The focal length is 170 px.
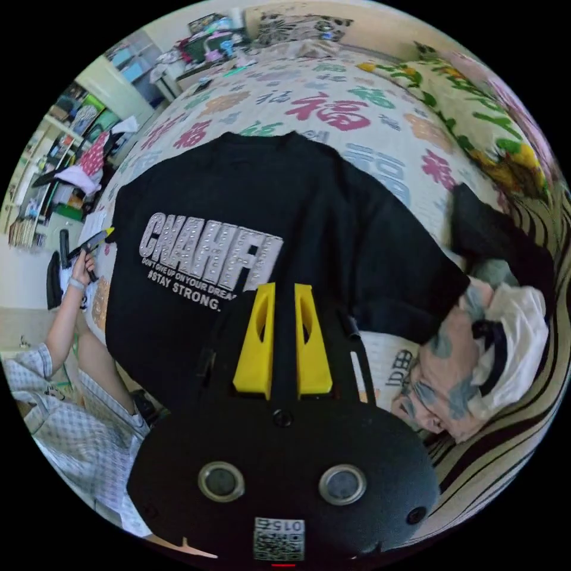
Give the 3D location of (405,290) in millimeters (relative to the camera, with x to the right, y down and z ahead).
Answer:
(184, 0, 220)

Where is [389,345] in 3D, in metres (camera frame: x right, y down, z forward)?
(0.164, 0.086, 0.227)

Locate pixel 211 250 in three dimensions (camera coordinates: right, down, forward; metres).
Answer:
(-0.128, -0.070, 0.267)

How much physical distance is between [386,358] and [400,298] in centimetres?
9.8

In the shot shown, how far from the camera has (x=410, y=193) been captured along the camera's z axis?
0.759ft

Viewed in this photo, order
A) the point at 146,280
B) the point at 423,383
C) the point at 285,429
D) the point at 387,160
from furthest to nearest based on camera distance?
the point at 146,280 → the point at 387,160 → the point at 423,383 → the point at 285,429

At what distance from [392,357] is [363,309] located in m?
0.109

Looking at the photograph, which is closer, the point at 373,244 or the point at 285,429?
the point at 285,429

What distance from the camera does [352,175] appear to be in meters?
0.231

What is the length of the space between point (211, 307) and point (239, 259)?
0.303 feet

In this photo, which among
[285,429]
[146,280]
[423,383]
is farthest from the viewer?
[146,280]

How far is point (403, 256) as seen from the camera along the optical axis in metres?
0.221

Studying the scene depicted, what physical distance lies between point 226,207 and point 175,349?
28.3 cm

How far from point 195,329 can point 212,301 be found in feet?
0.204

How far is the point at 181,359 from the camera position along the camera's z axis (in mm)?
269

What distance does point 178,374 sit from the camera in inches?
10.62

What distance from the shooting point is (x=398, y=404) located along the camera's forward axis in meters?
0.215

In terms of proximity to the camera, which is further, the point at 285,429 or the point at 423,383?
the point at 423,383

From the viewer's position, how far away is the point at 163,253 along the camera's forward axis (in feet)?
0.935

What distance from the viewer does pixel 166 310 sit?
27.8 cm

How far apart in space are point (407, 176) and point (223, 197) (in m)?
0.362

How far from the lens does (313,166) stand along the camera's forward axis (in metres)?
0.246

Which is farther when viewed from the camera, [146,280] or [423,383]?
[146,280]
